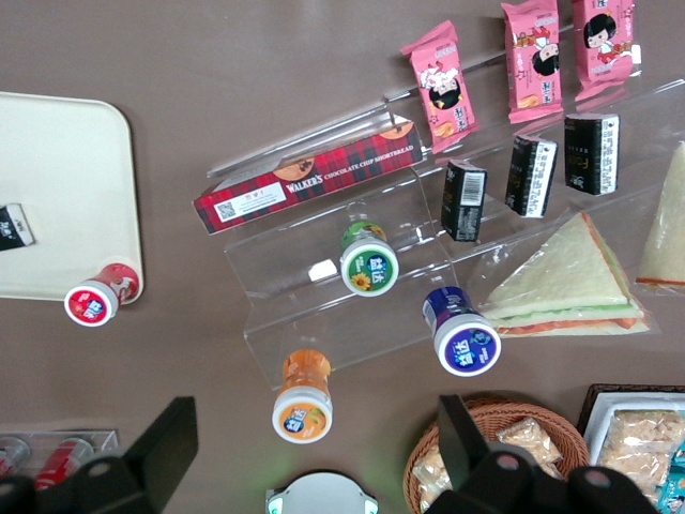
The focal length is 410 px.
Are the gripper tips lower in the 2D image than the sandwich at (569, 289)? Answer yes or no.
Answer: yes
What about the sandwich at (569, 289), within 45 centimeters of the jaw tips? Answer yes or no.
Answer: yes
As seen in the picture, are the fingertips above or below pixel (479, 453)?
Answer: above
